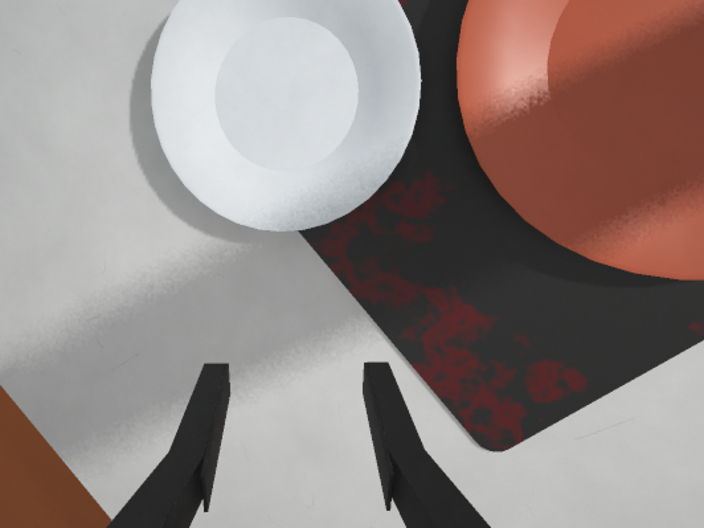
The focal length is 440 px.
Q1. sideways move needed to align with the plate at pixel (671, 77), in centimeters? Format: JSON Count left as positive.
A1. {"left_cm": -19.7}

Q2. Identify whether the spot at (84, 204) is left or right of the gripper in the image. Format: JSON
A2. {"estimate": "left"}

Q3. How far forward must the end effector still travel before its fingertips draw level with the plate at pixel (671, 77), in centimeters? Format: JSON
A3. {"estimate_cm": 14.3}

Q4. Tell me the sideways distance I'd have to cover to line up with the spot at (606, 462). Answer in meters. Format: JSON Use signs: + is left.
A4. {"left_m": -0.191}

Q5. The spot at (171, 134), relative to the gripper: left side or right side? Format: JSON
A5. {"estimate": "left"}

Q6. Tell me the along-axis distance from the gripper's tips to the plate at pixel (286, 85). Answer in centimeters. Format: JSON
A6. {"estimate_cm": 20.0}

